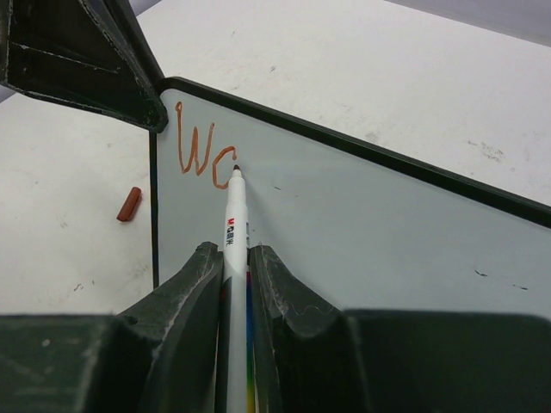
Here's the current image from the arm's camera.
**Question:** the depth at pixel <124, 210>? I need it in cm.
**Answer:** 39.0 cm

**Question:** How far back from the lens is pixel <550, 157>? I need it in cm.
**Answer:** 40.1 cm

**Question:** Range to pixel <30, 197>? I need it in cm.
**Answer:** 42.3 cm

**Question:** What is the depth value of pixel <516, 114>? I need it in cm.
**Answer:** 43.9 cm

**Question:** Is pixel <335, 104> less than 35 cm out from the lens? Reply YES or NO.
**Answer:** NO

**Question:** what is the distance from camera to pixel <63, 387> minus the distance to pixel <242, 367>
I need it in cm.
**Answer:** -7.5 cm

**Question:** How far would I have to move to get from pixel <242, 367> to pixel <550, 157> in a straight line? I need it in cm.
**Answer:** 42.6 cm

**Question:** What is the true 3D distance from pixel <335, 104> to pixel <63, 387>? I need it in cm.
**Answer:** 47.3 cm

